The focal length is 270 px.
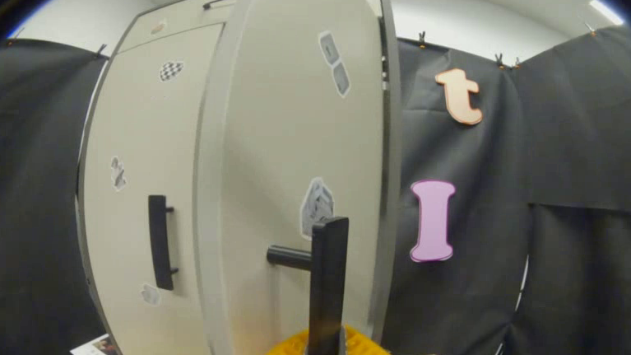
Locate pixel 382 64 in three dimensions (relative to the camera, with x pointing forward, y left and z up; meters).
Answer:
(0.324, -0.088, 0.179)

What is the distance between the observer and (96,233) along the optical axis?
13.18 inches

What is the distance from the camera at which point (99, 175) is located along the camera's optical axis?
341 mm

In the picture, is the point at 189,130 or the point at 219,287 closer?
the point at 219,287

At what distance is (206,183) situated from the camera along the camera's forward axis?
0.096 metres

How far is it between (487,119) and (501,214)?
0.436 metres

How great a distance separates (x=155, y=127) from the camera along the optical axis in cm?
34.6

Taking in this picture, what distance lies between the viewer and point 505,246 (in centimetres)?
81.1

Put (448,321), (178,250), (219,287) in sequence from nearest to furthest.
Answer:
1. (219,287)
2. (178,250)
3. (448,321)

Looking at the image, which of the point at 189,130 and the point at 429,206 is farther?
the point at 429,206

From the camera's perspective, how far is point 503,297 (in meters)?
0.778

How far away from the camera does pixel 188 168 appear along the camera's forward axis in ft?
1.109

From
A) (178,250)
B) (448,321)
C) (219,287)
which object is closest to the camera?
(219,287)

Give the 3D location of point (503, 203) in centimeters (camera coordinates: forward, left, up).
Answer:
(83.6, -73.1, -7.3)

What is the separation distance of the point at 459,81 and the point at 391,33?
0.780 m

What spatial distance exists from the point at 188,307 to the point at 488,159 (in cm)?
107.0

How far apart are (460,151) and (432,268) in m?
0.507

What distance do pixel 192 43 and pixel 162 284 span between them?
44.0 cm

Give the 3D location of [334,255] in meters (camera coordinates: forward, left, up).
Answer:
(0.104, -0.008, -0.036)

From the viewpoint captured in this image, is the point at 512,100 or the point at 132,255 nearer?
the point at 132,255

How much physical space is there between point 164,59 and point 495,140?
3.589 feet

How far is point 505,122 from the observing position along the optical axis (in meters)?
0.880

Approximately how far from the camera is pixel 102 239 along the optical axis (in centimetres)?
33.4
